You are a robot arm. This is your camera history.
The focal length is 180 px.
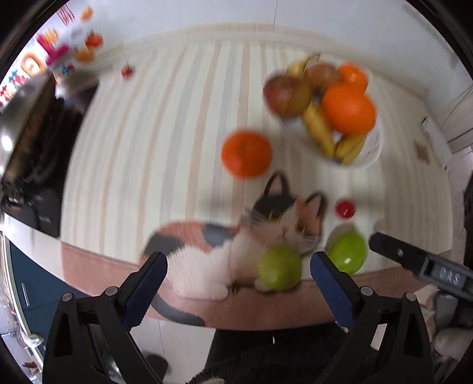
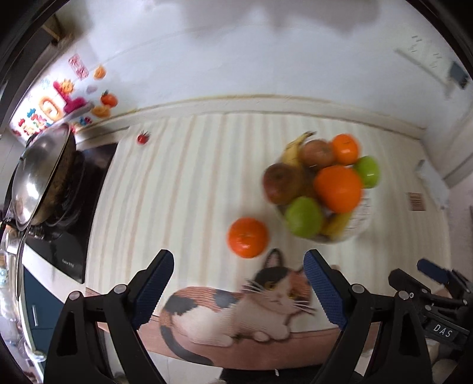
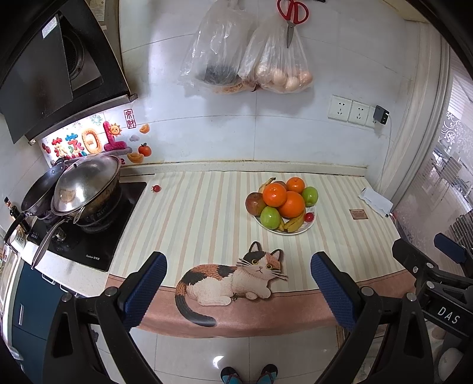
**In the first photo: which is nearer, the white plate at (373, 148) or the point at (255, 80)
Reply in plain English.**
Should be the white plate at (373, 148).

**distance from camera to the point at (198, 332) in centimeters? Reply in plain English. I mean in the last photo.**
Approximately 35.8 centimeters.

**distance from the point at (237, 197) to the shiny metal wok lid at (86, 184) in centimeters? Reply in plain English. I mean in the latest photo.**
Best guess: 51.4 centimeters.

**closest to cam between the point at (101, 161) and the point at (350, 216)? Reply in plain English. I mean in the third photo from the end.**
The point at (350, 216) is nearer the lens.

